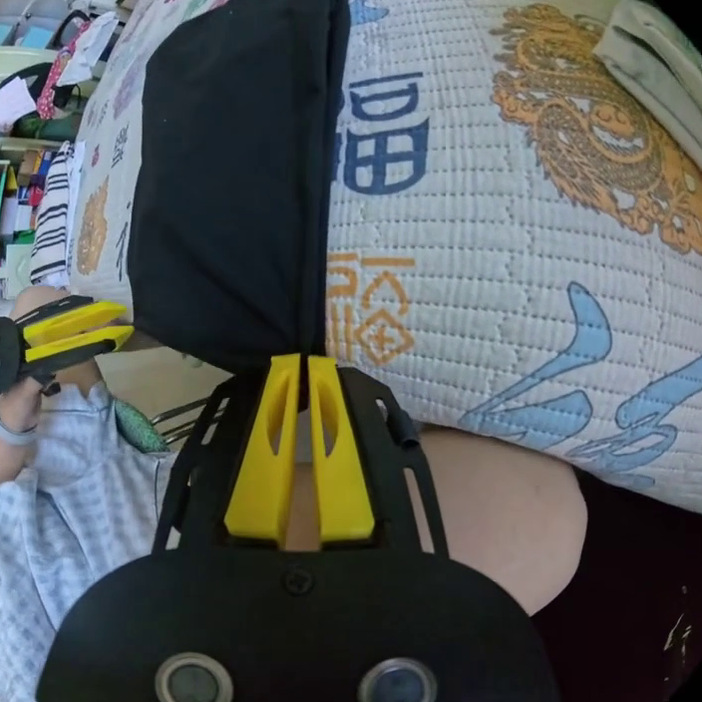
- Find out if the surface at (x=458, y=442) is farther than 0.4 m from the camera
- Nope.
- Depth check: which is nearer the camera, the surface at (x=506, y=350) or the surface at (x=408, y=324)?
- The surface at (x=506, y=350) is nearer the lens.
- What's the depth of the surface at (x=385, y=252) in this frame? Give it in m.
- Its depth is about 0.168 m.
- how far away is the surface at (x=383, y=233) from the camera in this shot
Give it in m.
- It's 0.166 m away.
